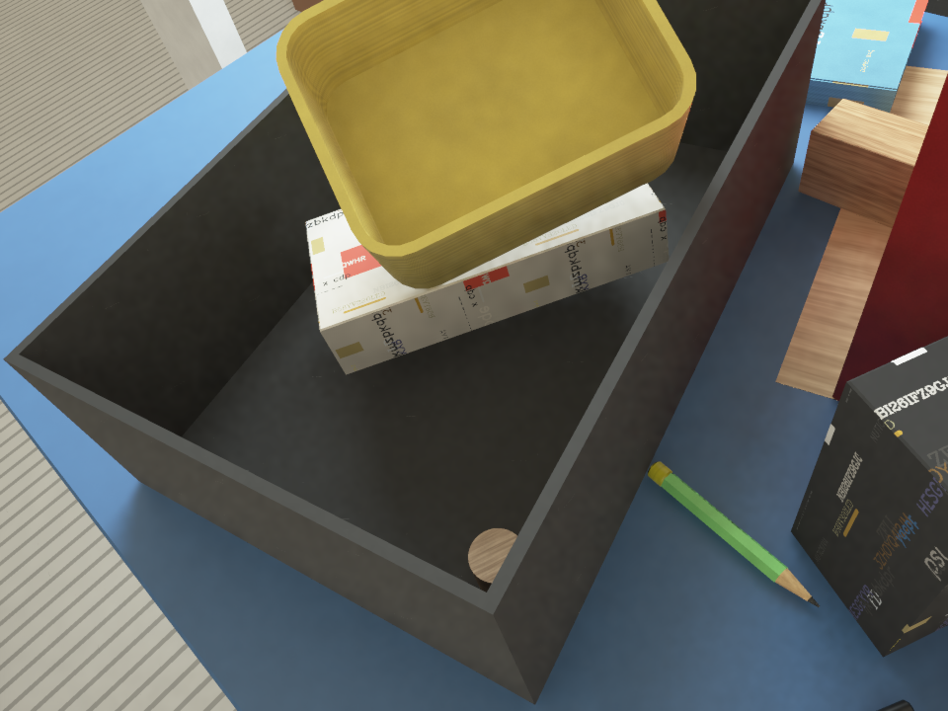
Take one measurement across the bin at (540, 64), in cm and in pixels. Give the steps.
True size ≈ 16.1 cm
Edges: (324, 171), (659, 6)
Size in pixels = √((659 − 324)² + (171 − 6)²) = 373 px
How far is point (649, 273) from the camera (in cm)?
46.3
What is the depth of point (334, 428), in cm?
43.4
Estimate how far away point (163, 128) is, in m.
0.666
